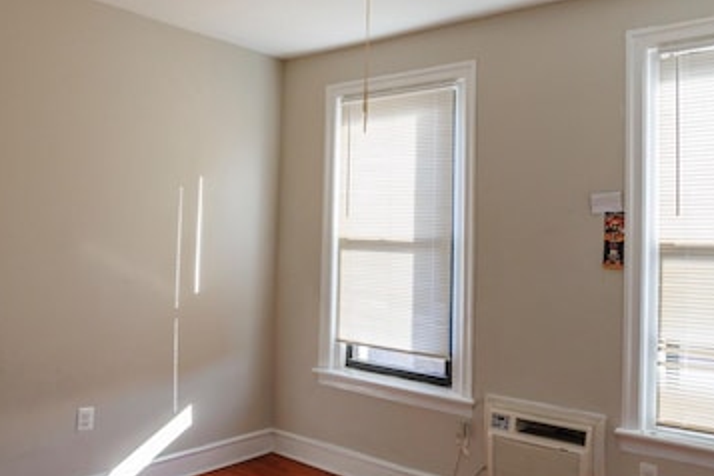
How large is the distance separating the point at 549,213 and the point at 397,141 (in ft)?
3.65

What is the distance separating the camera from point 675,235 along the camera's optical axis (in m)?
2.60

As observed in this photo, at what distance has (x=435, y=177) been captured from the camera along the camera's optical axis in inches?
136

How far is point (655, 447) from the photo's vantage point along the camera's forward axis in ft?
8.31

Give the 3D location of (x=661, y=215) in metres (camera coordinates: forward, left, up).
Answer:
(2.64, -1.37, 0.10)

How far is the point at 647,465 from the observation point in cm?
255

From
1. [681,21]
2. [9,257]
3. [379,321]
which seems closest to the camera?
[681,21]

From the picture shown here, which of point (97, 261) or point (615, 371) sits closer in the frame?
point (615, 371)

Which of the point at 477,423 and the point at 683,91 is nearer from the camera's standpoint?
the point at 683,91

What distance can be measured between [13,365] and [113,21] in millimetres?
1841

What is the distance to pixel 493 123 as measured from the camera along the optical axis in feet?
10.4

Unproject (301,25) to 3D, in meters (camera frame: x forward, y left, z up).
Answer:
(3.56, 0.30, 1.20)

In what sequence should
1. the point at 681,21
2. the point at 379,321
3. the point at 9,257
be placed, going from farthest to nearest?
the point at 379,321 → the point at 9,257 → the point at 681,21

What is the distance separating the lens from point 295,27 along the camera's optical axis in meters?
3.60

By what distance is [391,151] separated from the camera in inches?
146

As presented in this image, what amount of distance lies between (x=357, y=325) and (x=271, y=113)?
5.13ft

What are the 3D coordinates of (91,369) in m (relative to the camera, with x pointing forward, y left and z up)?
(3.34, 1.40, -0.70)

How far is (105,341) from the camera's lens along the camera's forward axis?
11.1 feet

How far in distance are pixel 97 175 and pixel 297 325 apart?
1531mm

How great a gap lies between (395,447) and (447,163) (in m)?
1.67

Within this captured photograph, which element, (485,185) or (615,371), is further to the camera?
(485,185)

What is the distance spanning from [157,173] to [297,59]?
4.20ft

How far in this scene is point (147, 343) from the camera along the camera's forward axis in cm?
356
